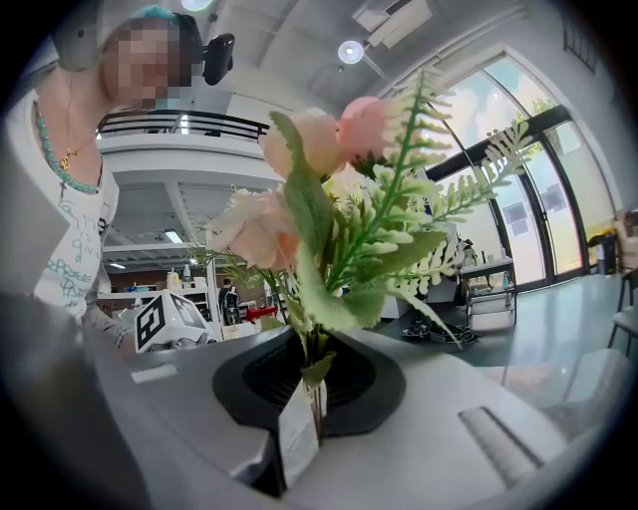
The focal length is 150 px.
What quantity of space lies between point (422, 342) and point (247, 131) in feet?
12.721

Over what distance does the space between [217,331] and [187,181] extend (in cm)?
168.4

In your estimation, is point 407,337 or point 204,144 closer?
point 204,144

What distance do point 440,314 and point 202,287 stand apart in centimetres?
322.5

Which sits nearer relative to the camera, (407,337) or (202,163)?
(202,163)

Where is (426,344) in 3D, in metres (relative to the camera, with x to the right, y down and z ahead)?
(1.292, 1.081, 1.396)

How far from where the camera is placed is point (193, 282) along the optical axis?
1.215 meters

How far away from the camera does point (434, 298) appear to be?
234.6cm

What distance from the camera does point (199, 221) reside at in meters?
2.789

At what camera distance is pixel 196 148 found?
4.085 ft

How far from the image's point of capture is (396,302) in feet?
8.301

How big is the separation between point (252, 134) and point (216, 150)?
0.939 m

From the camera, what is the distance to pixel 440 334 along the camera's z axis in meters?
1.385

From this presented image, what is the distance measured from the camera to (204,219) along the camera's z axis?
2776 millimetres

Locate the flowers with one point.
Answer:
(344,199)

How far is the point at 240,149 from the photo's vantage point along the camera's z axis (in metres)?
1.494

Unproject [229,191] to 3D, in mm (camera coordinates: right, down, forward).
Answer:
(-1402, -988, 2149)
